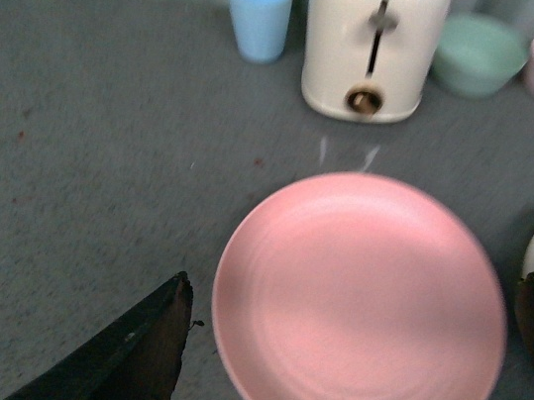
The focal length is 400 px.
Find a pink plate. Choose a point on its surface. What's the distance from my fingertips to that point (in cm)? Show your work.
Where the fingertips would meet: pixel (351, 288), depth: about 10.2 cm
Pink plate: pixel (357, 303), depth: about 32.7 cm
Forward = object depth - fingertip depth = 32.7 - 10.2 = 22.5 cm
Right of the fingertips: about 2.5 cm
Down from the fingertips: about 6.0 cm
Straight-line distance = sqrt(forward^2 + right^2 + down^2) = sqrt(22.5^2 + 2.5^2 + 6.0^2) = 23.4 cm
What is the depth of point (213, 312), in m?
0.283
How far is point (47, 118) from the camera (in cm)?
42.5
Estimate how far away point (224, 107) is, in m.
0.457
